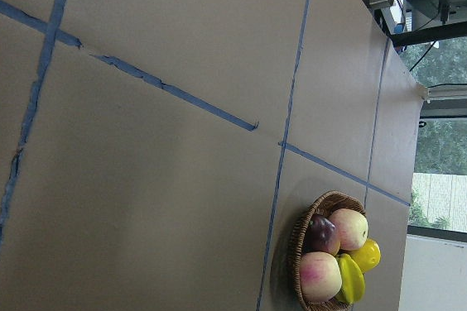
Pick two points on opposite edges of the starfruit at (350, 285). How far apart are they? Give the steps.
Real size ≈ 9.1 cm
Edges: (350, 303), (351, 256)
Size in the image = √((351 - 350)² + (303 - 256)²) = 47 px
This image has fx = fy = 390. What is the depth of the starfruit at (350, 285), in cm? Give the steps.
Depth = focal length · real size / size in the image = 390 · 9.1 / 47 = 75.5 cm
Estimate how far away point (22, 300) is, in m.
0.33
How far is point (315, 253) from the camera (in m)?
0.65
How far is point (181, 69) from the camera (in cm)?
46.1
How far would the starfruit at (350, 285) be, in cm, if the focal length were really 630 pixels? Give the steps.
Depth = focal length · real size / size in the image = 630 · 9.1 / 47 = 122.0 cm
